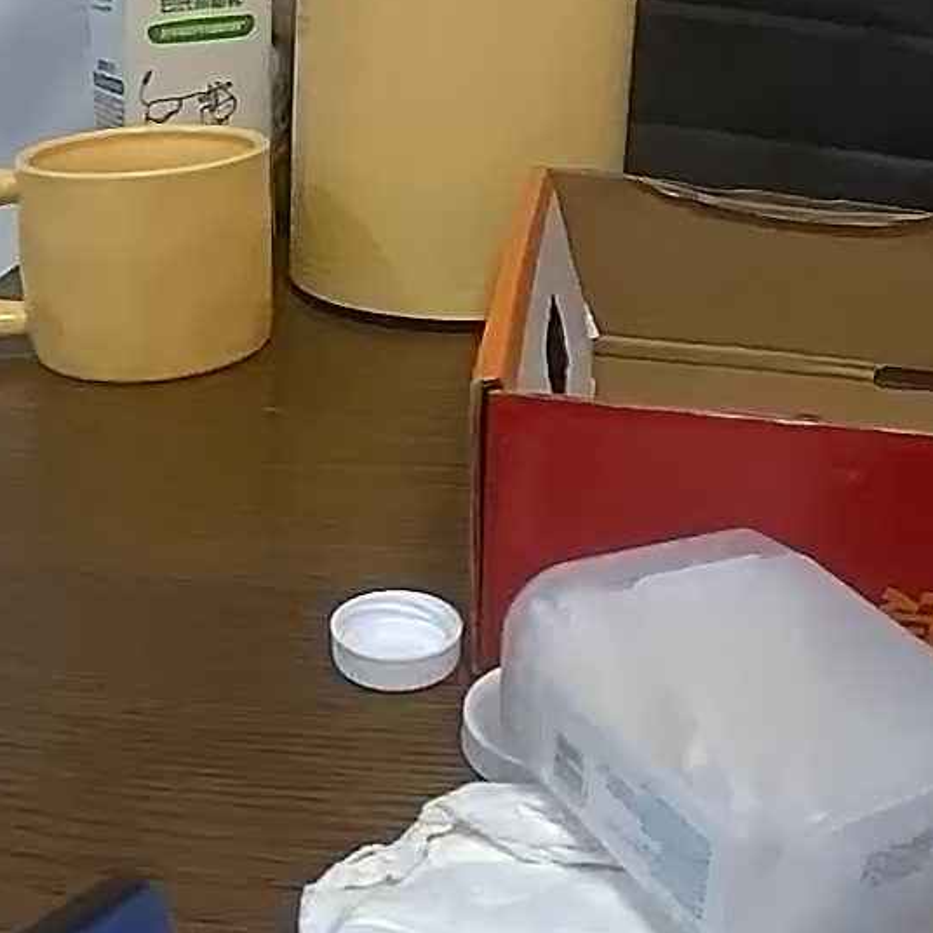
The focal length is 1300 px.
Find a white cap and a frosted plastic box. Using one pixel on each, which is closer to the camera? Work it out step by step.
White cap: at (397, 639), depth: about 28.5 cm
Frosted plastic box: at (803, 782), depth: about 18.8 cm
Comparison: 18.8 < 28.5
Closer: frosted plastic box
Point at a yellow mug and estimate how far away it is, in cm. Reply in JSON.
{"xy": [145, 232], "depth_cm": 40.8}
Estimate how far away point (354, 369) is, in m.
0.46
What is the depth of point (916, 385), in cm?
47.8
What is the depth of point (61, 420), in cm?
40.4
